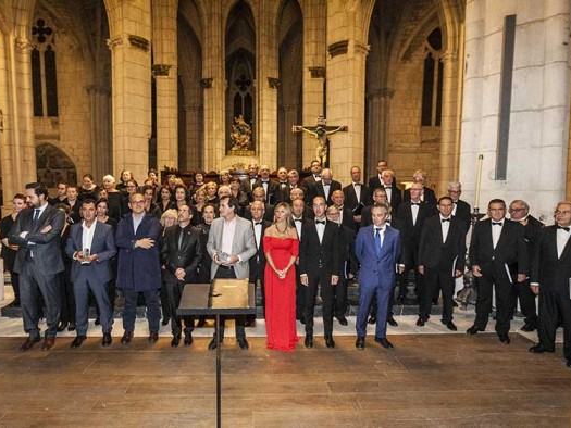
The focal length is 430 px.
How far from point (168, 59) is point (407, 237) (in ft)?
39.5

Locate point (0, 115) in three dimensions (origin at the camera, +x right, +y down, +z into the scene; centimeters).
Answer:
(-961, -332, 1371)

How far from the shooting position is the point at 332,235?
202 inches

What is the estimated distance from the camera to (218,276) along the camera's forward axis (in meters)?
4.91

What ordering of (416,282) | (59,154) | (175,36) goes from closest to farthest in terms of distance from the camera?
(416,282) < (175,36) < (59,154)

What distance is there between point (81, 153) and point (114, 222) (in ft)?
55.4

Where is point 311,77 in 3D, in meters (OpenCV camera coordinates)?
(0.94, -5.07, 15.94)

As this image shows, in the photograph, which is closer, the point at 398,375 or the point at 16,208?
the point at 398,375

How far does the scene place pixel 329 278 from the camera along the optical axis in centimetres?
512

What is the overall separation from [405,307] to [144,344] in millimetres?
3730

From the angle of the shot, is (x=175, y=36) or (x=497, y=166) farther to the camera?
(x=175, y=36)

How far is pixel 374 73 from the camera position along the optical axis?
22017 millimetres

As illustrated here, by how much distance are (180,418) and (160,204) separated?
164 inches

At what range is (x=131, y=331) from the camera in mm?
5062

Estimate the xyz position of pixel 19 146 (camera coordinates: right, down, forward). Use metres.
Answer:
(-9.16, -2.34, 14.02)

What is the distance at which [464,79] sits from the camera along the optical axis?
24.1 feet

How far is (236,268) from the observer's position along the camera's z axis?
16.1ft

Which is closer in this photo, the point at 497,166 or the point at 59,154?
the point at 497,166

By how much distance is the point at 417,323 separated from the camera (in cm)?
595

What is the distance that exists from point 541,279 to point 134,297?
464 cm

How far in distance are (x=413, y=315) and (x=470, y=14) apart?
5.00 meters

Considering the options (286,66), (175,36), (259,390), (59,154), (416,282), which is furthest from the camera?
(286,66)

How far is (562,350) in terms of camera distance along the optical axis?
4.98 meters
